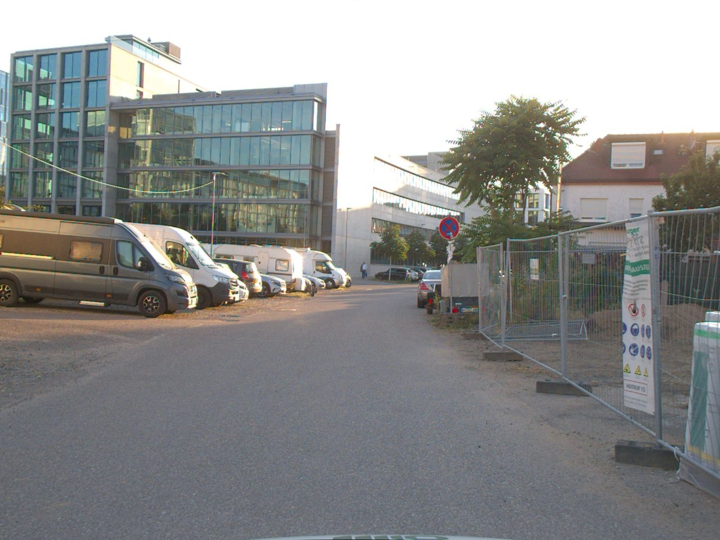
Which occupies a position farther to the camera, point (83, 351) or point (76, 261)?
point (76, 261)

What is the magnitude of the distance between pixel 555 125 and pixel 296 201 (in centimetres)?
5673

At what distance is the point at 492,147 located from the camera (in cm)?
2049

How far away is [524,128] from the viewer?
67.2 feet

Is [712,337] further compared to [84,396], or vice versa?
[84,396]

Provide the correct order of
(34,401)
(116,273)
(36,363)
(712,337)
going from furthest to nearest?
(116,273)
(36,363)
(34,401)
(712,337)

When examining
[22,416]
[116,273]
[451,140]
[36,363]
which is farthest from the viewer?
[451,140]

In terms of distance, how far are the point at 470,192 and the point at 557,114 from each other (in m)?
3.15

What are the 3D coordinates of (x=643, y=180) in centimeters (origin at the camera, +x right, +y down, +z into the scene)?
(1450, -439, 3737)

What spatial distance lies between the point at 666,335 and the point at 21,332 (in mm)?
11446

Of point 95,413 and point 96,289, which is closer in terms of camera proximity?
point 95,413

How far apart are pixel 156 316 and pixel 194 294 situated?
1.41 metres

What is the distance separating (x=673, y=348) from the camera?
593 centimetres

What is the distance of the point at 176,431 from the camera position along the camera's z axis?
6.72 m

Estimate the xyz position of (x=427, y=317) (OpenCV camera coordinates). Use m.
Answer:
(2.10, 1.43, 22.73)

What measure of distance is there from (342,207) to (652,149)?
4102 centimetres

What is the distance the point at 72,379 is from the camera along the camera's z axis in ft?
30.3

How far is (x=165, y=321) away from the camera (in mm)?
18015

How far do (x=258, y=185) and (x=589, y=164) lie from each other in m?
45.1

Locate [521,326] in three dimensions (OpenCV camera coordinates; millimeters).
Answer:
(4010, 1321, 18061)

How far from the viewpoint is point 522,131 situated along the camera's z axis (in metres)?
20.5

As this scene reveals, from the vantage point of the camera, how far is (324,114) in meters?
77.5

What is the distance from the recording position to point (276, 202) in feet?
253
